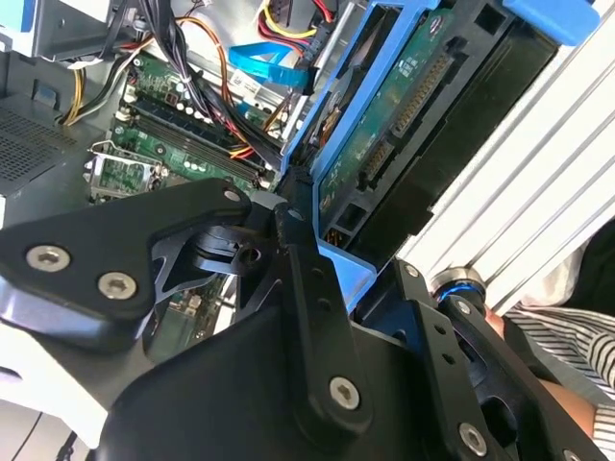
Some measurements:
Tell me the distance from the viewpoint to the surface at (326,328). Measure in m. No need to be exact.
0.07 m
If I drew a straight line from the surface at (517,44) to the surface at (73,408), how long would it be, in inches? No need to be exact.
5 in
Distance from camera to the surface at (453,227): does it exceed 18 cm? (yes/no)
yes
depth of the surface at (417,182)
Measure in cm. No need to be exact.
11 cm
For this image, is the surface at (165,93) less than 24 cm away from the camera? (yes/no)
no
